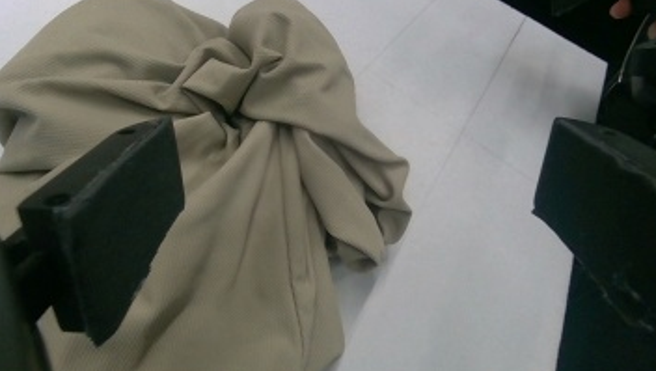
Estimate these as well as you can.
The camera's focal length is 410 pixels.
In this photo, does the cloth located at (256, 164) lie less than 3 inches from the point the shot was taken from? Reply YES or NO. NO
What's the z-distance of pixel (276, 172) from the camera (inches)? approx. 7.0 inches
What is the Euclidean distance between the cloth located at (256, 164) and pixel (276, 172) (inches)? approx. 0.4 inches
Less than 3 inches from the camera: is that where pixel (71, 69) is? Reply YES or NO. NO
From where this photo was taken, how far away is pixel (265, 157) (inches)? approx. 6.8 inches
